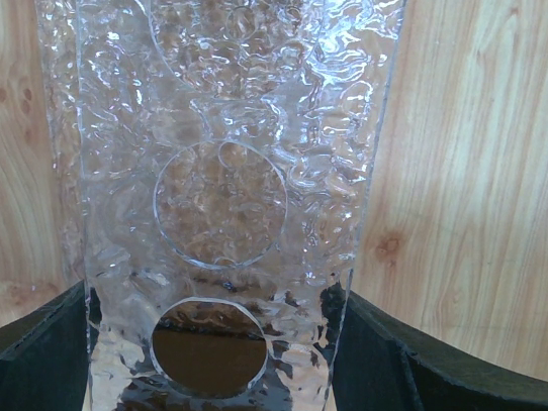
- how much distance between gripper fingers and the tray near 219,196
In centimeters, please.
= 4.9
